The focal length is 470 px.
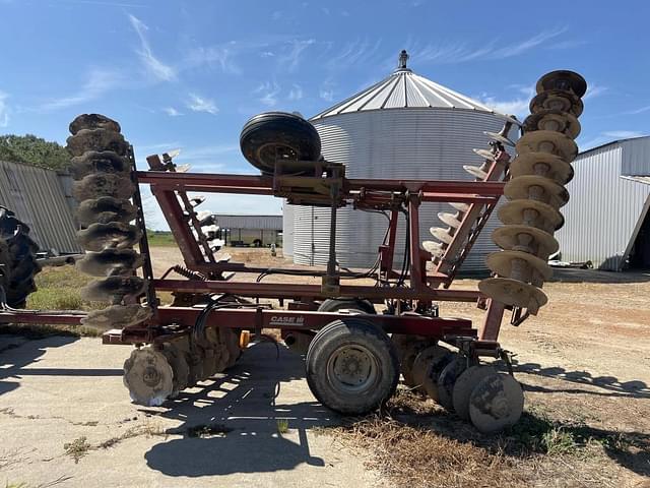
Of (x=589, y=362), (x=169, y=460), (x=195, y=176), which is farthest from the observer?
(x=589, y=362)

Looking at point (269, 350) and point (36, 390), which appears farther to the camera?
point (269, 350)

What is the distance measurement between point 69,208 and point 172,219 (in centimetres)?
1919

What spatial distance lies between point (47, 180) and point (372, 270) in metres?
20.1

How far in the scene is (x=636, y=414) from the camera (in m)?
4.93

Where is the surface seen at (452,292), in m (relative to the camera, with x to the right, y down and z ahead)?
(1.53, 0.58, 5.71)

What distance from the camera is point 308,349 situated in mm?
4719

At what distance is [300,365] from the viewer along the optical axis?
257 inches

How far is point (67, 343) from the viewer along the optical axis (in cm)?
738

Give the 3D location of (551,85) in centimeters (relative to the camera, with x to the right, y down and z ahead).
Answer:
(205, -143, 429)

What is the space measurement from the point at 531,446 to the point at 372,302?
358 cm

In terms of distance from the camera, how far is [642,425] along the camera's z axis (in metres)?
4.61

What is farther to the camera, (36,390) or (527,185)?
(36,390)

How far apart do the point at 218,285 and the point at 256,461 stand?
2071mm

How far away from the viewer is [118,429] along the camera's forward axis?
4148 mm

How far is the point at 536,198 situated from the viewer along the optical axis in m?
4.17

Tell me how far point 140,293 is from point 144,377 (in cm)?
82

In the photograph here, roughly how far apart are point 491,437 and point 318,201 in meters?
3.06

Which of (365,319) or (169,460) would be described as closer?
(169,460)

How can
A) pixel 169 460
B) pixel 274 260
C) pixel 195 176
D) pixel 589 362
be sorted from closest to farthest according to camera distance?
pixel 169 460 → pixel 195 176 → pixel 589 362 → pixel 274 260

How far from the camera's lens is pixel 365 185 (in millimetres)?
5254

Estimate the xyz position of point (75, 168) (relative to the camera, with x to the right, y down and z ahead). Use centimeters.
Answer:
(-223, -68, 424)

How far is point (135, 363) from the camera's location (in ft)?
14.7
